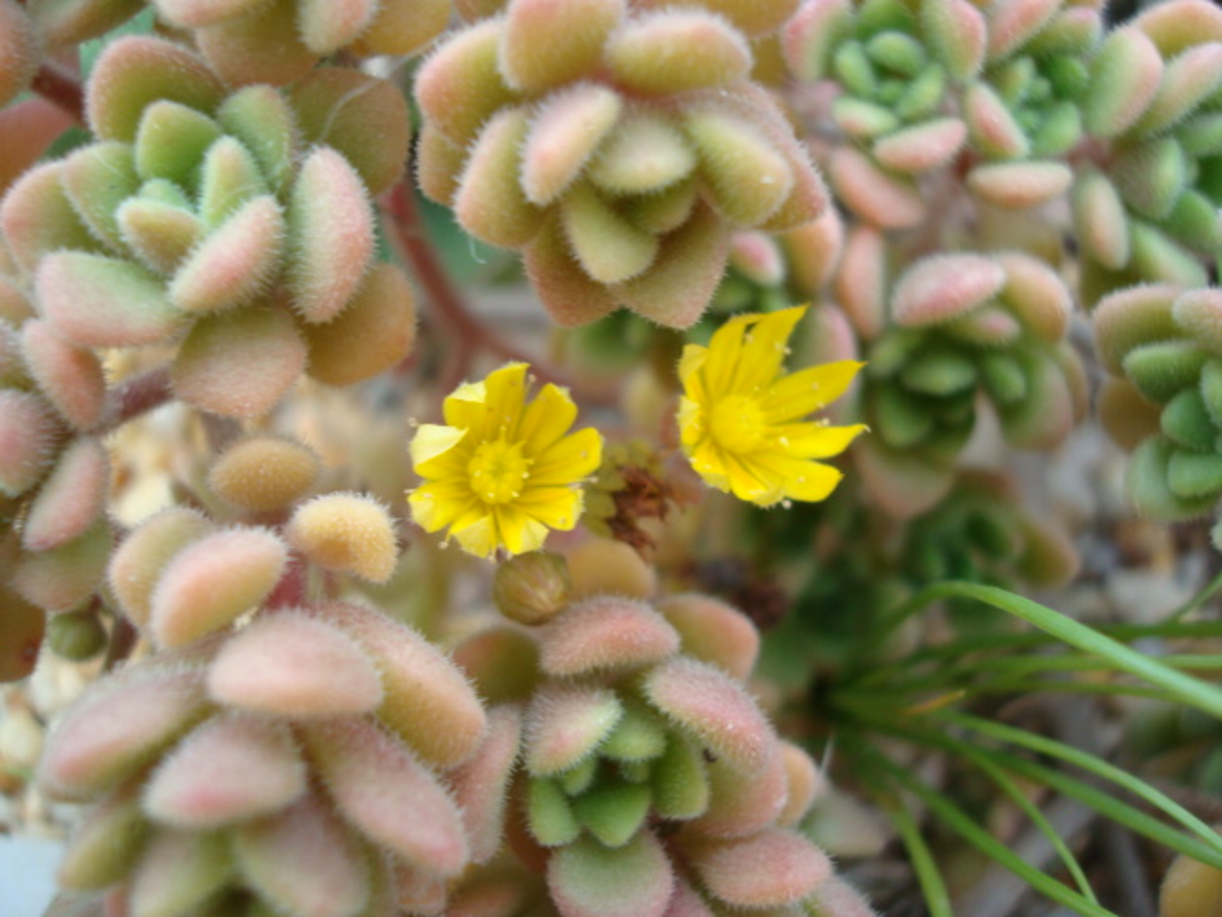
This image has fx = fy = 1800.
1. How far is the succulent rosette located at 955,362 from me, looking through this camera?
The camera sees the succulent rosette located at 955,362 at a depth of 11.7 centimeters.
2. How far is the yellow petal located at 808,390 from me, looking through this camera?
The camera sees the yellow petal located at 808,390 at a depth of 11.8 centimeters.
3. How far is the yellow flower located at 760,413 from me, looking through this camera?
The camera sees the yellow flower located at 760,413 at a depth of 11.9 centimeters.
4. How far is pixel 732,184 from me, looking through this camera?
The camera sees pixel 732,184 at a depth of 9.7 centimeters.
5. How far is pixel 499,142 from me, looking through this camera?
The camera sees pixel 499,142 at a depth of 9.9 centimeters.
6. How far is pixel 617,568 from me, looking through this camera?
The camera sees pixel 617,568 at a depth of 11.1 centimeters.
